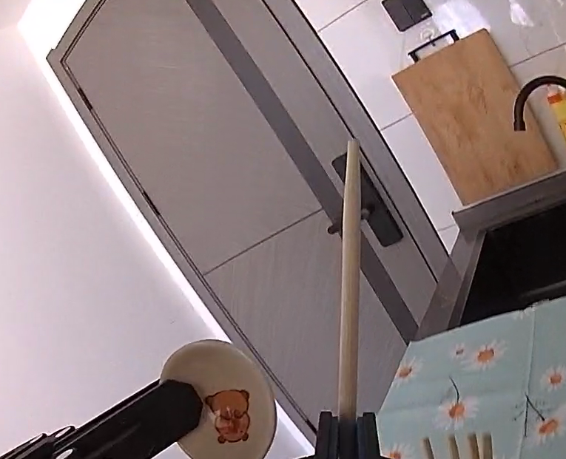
Q: Is the distance from the camera to the surface at column 55, row 165 greater than the distance to the surface at column 480, row 148?
A: yes
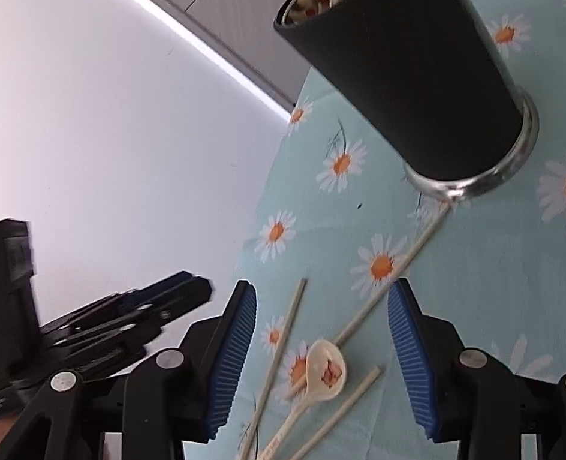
Q: Is the distance from the camera to the surface at column 476, row 378 greater than the distance to the surface at column 40, row 63?
A: no
